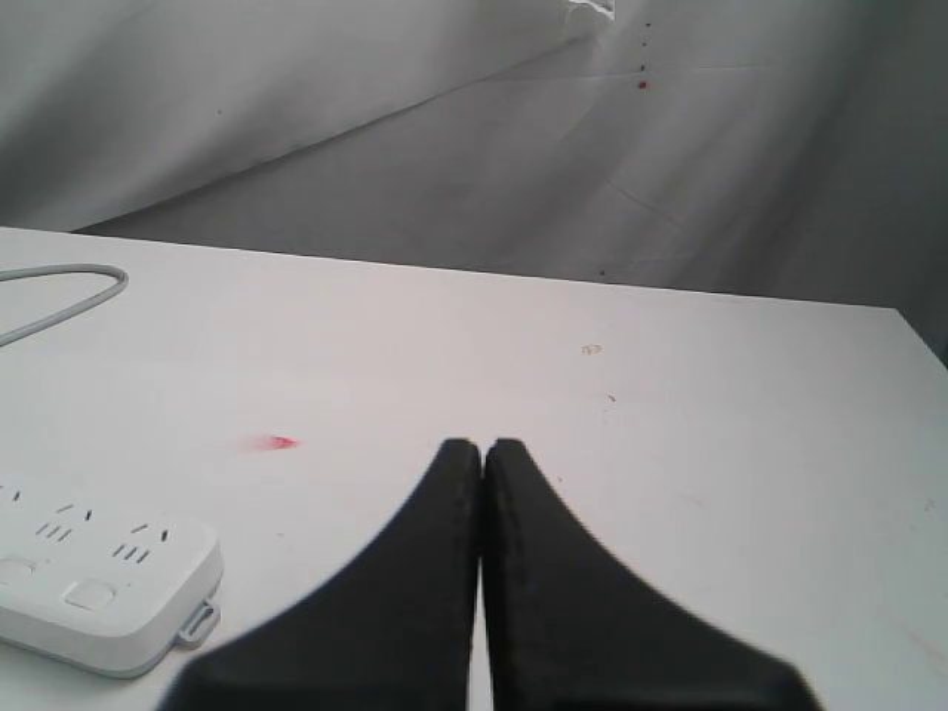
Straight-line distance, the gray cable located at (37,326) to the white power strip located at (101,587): 31.7 cm.
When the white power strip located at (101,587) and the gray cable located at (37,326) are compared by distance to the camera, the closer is the white power strip.
